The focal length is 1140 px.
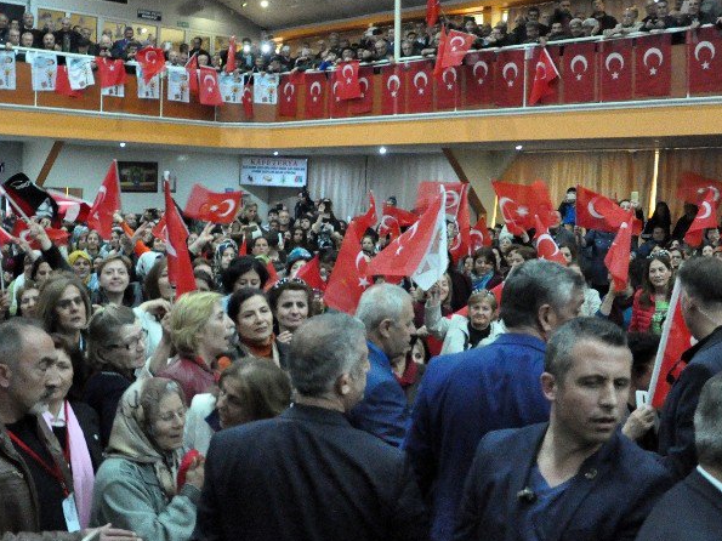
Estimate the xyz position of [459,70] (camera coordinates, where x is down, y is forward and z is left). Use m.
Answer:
(-3.59, 20.50, -1.77)

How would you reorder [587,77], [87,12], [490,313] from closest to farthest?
[490,313] < [587,77] < [87,12]

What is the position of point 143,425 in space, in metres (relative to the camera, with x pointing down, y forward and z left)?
(0.56, 4.13, 0.79)

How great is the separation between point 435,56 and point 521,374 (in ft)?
57.5

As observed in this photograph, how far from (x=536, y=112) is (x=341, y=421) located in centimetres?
1667

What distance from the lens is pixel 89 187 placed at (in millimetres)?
27060

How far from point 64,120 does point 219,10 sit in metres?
9.34

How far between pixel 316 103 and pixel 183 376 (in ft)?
61.7

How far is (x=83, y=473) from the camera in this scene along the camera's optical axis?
4172 mm

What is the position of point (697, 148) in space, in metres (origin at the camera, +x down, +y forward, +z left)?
(-2.26, 21.17, -6.23)

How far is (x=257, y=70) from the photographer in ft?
82.3

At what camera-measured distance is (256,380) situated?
3992 millimetres

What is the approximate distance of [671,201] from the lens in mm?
21739

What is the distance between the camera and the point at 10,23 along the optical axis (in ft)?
76.6

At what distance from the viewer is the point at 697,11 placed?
17.0m

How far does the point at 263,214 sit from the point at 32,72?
27.7 feet

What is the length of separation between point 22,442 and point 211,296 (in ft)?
5.41

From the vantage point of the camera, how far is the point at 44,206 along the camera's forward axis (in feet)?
59.5

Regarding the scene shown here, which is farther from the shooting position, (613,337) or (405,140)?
(405,140)

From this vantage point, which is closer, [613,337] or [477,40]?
[613,337]

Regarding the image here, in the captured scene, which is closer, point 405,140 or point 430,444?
point 430,444

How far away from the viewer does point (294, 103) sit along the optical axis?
24296 millimetres

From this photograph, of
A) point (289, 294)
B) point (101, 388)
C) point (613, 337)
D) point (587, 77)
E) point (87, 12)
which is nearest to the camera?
point (613, 337)
